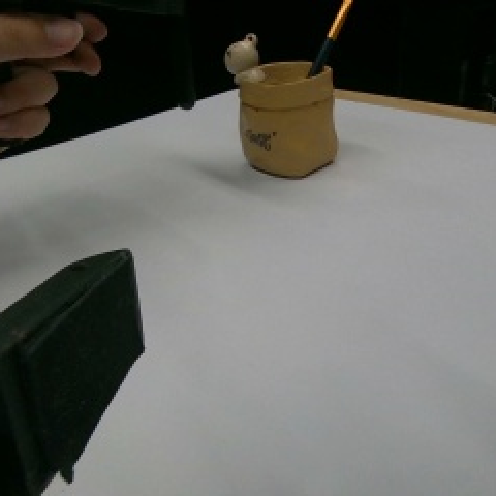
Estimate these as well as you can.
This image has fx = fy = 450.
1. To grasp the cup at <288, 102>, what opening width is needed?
75mm
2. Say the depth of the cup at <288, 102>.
336mm
